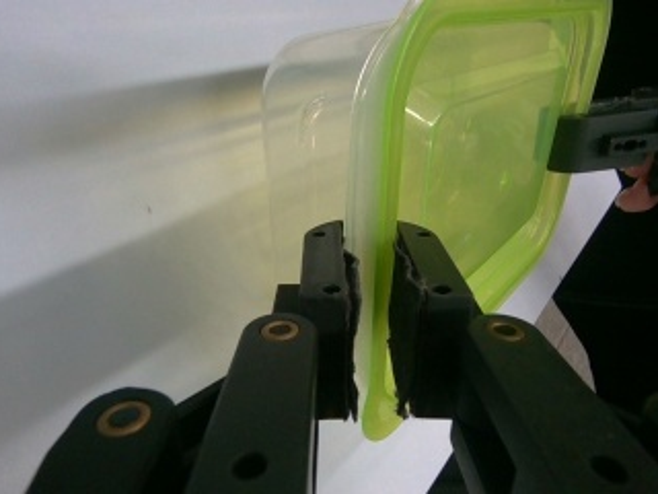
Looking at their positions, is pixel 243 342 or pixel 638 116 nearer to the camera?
pixel 243 342

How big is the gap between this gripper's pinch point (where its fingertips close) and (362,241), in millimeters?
18

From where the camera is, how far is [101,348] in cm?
12.0

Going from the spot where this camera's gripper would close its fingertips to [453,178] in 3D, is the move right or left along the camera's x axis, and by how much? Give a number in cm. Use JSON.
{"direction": "right", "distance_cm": 3.9}

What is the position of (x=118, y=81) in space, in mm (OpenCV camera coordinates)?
(-68, -53, 142)

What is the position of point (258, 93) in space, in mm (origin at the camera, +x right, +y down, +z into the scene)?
(-28, -61, 178)

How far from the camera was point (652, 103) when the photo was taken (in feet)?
0.650

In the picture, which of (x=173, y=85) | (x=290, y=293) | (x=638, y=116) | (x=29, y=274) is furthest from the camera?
(x=638, y=116)

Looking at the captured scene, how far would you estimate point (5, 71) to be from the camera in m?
0.122

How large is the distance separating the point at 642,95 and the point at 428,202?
12.7cm

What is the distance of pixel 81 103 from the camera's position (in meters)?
0.133

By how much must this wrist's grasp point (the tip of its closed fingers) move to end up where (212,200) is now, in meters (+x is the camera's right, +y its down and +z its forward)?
(-0.049, -0.023, 0.040)

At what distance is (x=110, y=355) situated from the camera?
0.121m

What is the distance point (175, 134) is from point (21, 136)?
4.5cm

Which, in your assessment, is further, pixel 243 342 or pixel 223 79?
pixel 223 79

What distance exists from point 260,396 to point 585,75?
0.192 m

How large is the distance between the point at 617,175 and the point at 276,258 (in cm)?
43.6

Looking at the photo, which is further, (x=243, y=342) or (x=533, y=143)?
(x=533, y=143)

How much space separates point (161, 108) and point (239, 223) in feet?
0.153

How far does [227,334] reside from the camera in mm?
144

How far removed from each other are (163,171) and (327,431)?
0.346 ft

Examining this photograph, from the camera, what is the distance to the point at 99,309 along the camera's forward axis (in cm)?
12.2

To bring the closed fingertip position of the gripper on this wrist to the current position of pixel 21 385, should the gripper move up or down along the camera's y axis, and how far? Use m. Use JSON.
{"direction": "down", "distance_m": 0.026}

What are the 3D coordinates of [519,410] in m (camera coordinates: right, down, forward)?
(0.023, 0.020, 0.054)

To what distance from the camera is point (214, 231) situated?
0.151 metres

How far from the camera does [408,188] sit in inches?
6.08

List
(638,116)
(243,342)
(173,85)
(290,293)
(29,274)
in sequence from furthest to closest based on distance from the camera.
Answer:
(638,116) → (173,85) → (29,274) → (290,293) → (243,342)
